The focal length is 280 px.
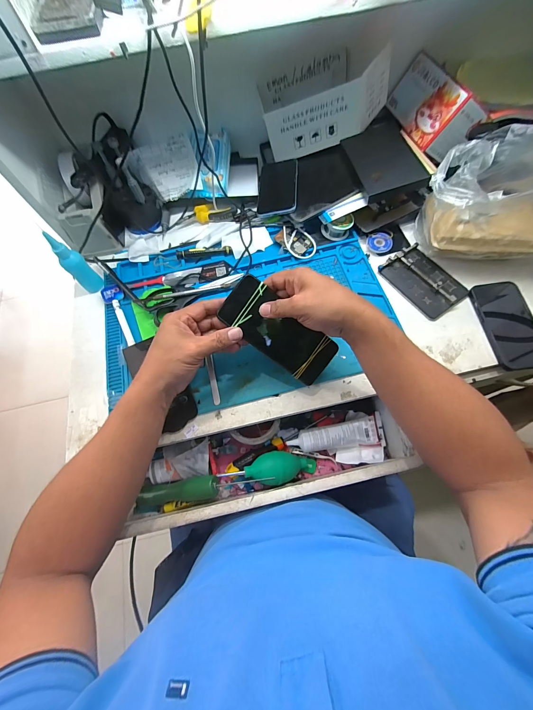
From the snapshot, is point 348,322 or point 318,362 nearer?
point 348,322

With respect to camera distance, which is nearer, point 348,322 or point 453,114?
point 348,322

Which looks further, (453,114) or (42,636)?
(453,114)

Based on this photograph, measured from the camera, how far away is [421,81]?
543 millimetres

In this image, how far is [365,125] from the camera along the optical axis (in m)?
0.545

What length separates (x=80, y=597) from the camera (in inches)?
10.71

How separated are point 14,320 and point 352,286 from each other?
5.631 ft

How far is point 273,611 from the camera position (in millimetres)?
234

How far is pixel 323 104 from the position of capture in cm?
49.6

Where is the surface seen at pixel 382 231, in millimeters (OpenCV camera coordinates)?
(220, -234, 531)

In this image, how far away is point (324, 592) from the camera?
0.248m

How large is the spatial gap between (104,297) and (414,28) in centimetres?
75.3

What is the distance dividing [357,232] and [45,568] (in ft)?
2.125

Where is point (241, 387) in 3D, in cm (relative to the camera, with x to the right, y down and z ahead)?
(-3.8, 5.1, 43.5)

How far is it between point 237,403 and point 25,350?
1.466 m

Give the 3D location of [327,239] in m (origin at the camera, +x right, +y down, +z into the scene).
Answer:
(0.115, -0.219, 0.531)

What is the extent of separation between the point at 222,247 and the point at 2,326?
1512mm

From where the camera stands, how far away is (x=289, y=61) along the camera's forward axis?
1.695 ft

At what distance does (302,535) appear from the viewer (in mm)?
332

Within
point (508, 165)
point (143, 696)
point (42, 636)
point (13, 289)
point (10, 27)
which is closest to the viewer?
point (143, 696)

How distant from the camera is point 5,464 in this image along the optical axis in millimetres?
1170

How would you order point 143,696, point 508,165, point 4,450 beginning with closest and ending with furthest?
point 143,696 → point 508,165 → point 4,450

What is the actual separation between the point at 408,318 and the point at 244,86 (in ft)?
1.752
